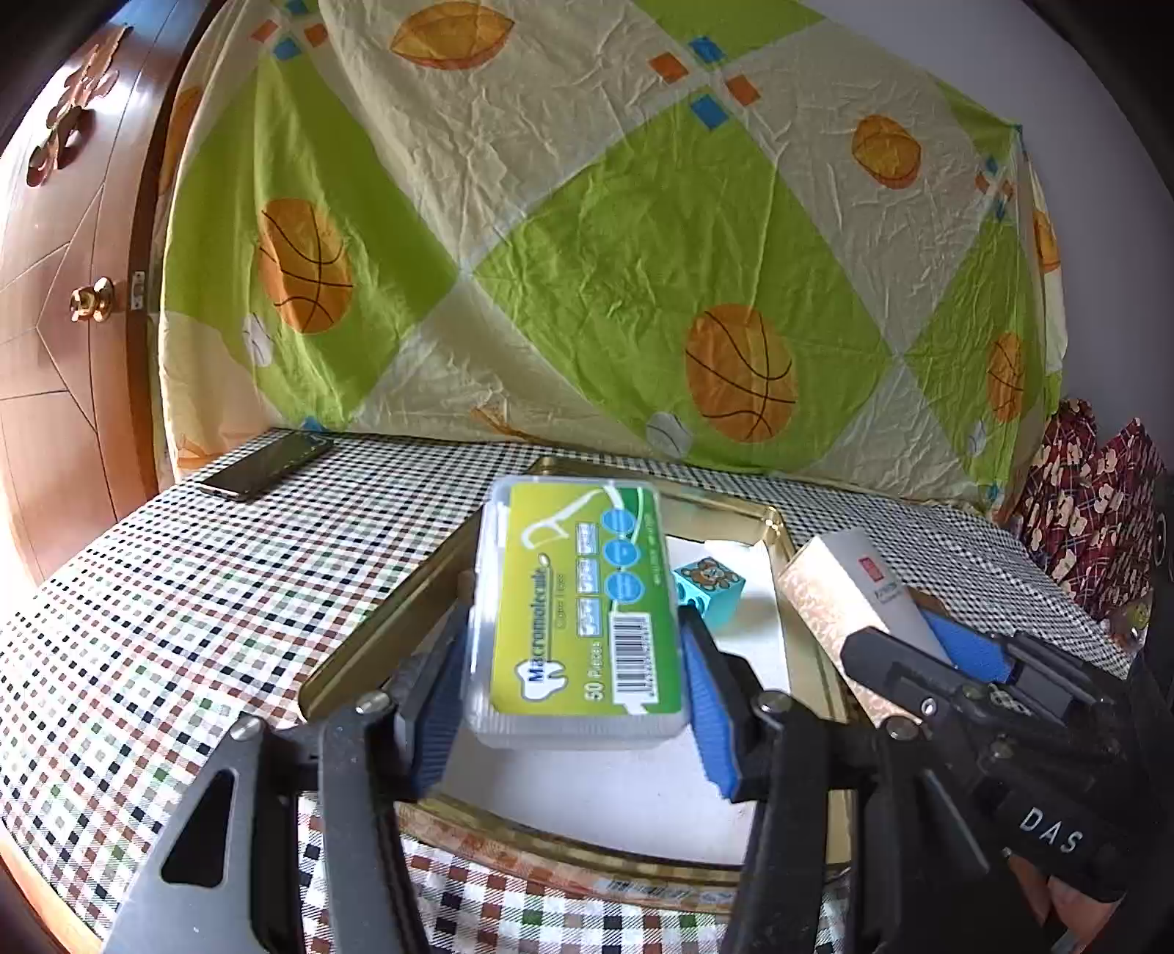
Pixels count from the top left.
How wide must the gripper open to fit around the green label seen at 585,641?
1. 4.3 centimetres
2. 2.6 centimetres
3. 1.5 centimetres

1

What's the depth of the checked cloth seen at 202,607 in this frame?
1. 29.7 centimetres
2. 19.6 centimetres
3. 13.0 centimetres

2

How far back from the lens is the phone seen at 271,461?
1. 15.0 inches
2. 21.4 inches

1

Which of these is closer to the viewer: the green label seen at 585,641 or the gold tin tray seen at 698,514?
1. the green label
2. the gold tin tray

1

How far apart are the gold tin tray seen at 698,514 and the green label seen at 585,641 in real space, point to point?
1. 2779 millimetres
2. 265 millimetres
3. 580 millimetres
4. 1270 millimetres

2

